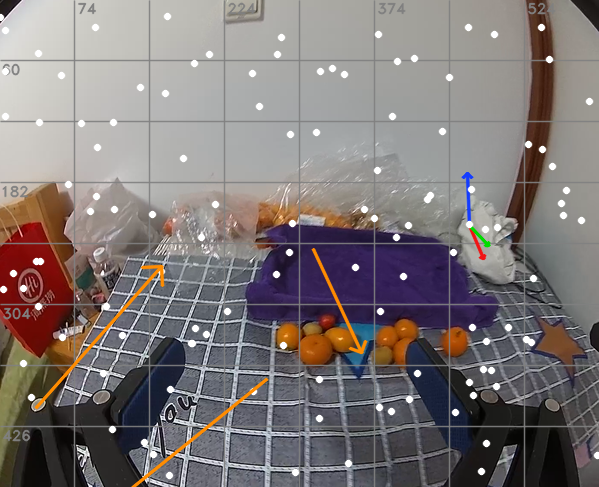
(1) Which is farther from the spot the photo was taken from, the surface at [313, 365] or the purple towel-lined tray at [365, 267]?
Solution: purple towel-lined tray at [365, 267]
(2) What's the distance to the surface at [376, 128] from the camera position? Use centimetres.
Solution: 56.0
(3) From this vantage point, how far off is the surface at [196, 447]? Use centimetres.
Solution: 19.6
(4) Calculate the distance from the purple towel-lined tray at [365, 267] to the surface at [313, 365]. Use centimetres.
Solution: 22.7
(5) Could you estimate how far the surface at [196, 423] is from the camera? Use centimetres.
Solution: 21.9
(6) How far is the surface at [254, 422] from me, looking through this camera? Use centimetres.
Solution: 22.9
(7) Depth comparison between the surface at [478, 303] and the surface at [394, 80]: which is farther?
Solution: surface at [394, 80]
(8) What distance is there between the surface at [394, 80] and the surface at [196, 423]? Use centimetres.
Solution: 71.2
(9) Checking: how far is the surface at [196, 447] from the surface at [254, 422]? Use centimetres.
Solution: 7.1
